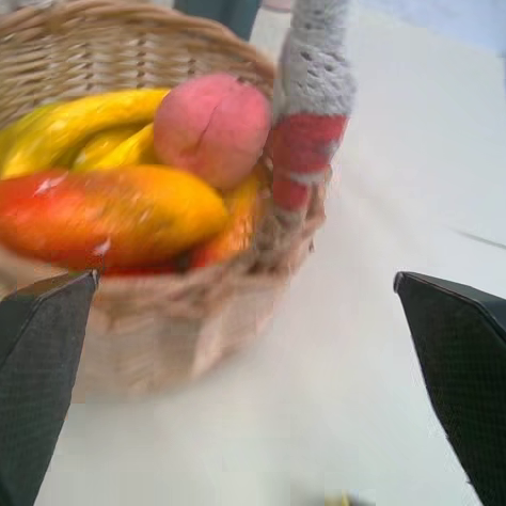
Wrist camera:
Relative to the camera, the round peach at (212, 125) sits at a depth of 21.8 cm.
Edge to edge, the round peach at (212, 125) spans 5.9 cm.
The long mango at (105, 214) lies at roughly 18.3 cm from the camera.
